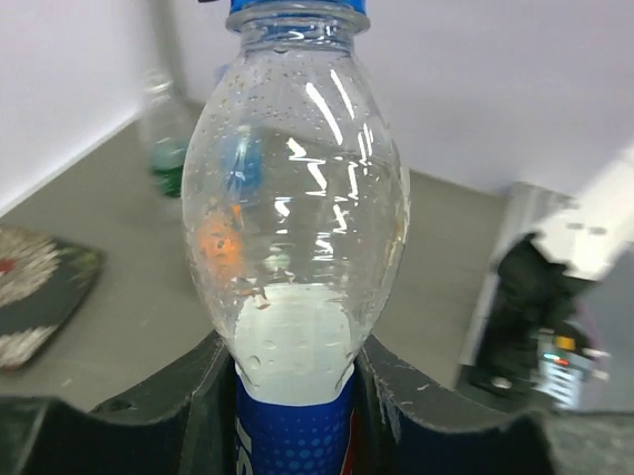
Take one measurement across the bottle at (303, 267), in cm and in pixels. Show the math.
Real size ≈ 4.6 cm
Edges: (192, 267), (397, 267)
Size in the image = 397 - 192 = 205 px
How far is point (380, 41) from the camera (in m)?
0.682
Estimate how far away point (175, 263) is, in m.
0.624
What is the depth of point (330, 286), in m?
0.091
